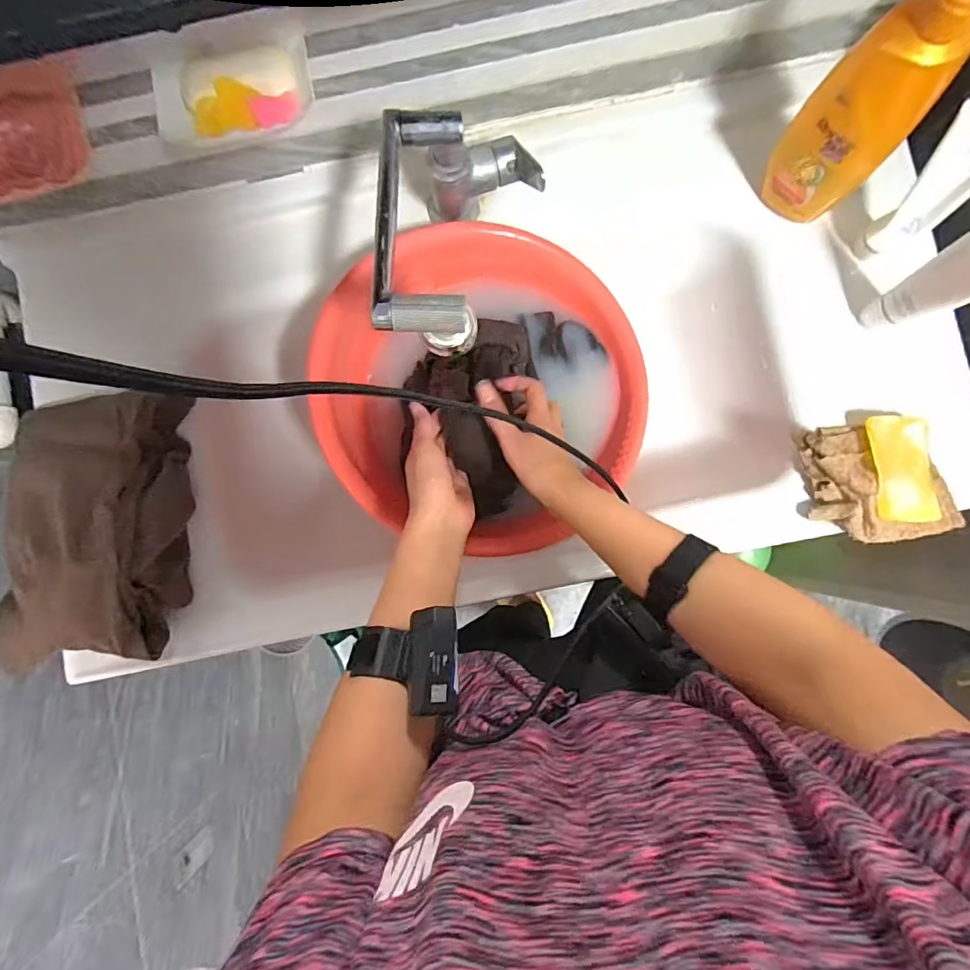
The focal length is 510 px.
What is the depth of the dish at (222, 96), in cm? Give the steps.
Edge pixels: (154, 102), (310, 80)
Physical size ≈ 12.9 cm
Size in the image = √((310 - 154)² + (102 - 80)²) = 158 px
Depth = focal length · physical size / size in the image = 510 · 12.9 / 158 = 41.6 cm
